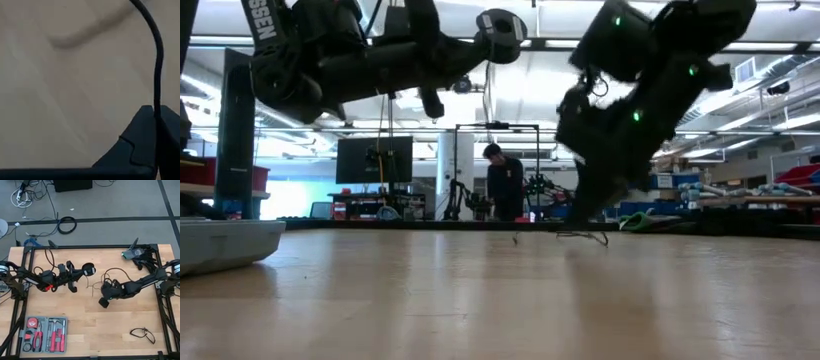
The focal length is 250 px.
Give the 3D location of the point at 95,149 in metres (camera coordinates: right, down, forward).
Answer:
(0.004, 0.030, 0.133)

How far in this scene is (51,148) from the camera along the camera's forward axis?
0.453ft

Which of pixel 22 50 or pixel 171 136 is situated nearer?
pixel 171 136

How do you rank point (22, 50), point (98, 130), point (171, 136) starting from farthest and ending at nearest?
point (22, 50) → point (98, 130) → point (171, 136)

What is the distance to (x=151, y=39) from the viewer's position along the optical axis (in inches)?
5.48

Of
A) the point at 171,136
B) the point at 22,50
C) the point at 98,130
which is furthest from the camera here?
the point at 22,50

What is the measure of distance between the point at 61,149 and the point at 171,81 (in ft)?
0.221

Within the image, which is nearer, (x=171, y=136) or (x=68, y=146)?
(x=171, y=136)

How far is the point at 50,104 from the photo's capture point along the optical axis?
5.66 inches

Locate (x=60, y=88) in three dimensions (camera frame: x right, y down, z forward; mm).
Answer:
(-16, -1, 145)

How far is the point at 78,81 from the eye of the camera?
0.469 feet

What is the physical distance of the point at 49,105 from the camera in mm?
144

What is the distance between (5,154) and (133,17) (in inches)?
4.04

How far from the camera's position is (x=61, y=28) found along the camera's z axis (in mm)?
154

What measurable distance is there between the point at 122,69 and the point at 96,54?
1.8 cm

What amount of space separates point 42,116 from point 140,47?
0.216 ft

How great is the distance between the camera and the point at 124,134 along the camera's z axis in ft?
0.255

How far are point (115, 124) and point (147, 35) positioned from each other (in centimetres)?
5.3

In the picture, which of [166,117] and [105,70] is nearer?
[166,117]

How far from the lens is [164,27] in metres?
0.139

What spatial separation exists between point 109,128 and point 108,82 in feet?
0.081

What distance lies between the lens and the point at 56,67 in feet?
0.486

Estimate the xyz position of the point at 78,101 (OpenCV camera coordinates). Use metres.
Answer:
(-0.006, 0.006, 0.141)
